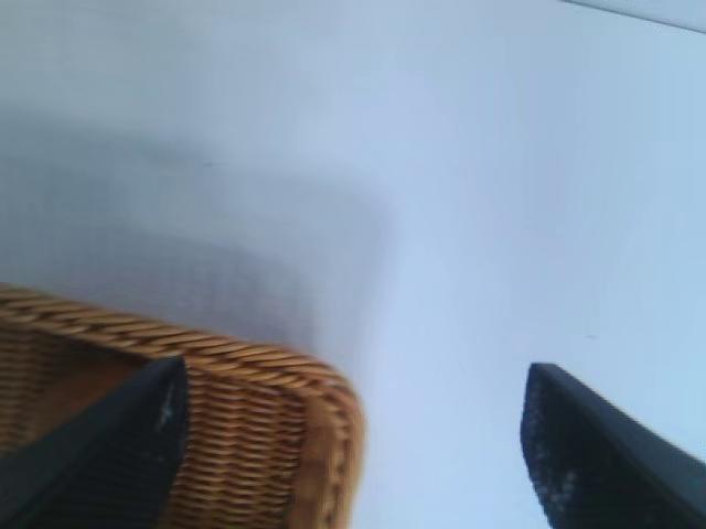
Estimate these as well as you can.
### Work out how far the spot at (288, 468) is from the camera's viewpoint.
328mm or so.

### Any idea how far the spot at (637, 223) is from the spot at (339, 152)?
Estimated: 186mm.

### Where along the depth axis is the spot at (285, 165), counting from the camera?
348mm from the camera.

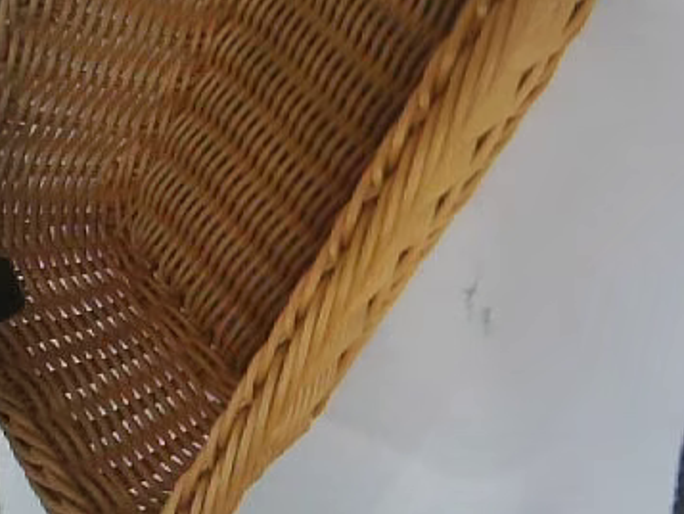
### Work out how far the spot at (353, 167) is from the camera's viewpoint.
332mm or so.

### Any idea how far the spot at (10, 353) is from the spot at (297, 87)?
Estimated: 135mm.

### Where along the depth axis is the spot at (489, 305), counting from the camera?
307mm from the camera.

